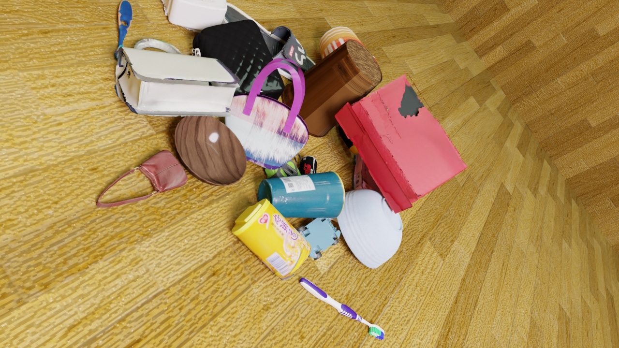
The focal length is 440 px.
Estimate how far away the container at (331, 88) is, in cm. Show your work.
Edge pixels: (300, 115), (373, 56)
Actual size ~ 18.7 cm
Size in pixels = sqrt((373 - 300)**2 + (115 - 56)**2) = 94 px
Distance from the camera = focal length * actual size / size in pixels = 440 * 18.7 / 94 = 87.5 cm
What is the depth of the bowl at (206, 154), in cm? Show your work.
Edge pixels: (176, 150), (244, 150)
Actual size ~ 9.9 cm
Size in pixels = 244 - 176 = 68 px
Distance from the camera = focal length * actual size / size in pixels = 440 * 9.9 / 68 = 64.1 cm
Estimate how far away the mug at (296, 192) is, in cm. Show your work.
Edge pixels: (257, 195), (345, 195)
Actual size ~ 13.8 cm
Size in pixels = 345 - 257 = 88 px
Distance from the camera = focal length * actual size / size in pixels = 440 * 13.8 / 88 = 69.0 cm
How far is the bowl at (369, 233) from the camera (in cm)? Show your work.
Edge pixels: (371, 189), (371, 268)
Actual size ~ 14.4 cm
Size in pixels = 268 - 189 = 79 px
Distance from the camera = focal length * actual size / size in pixels = 440 * 14.4 / 79 = 80.2 cm
